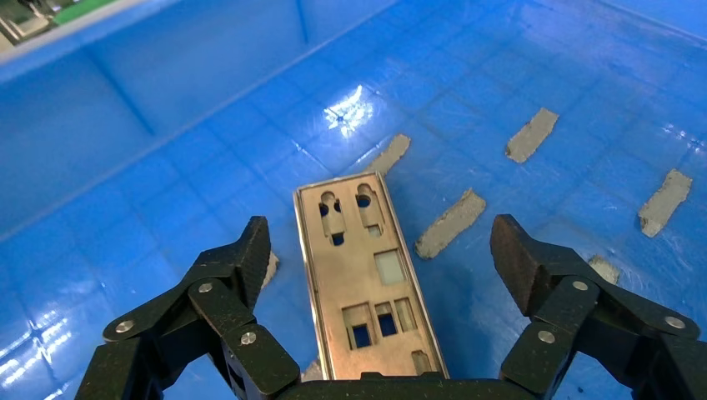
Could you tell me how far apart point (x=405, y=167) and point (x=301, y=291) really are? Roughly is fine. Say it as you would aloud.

nine centimetres

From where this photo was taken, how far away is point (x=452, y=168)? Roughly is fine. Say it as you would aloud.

twenty-one centimetres

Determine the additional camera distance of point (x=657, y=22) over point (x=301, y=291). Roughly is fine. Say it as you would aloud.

eight centimetres

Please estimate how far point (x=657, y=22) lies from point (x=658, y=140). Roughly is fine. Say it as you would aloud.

eleven centimetres

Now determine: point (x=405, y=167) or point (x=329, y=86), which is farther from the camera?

point (x=329, y=86)

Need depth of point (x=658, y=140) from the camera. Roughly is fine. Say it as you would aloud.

twenty-one centimetres

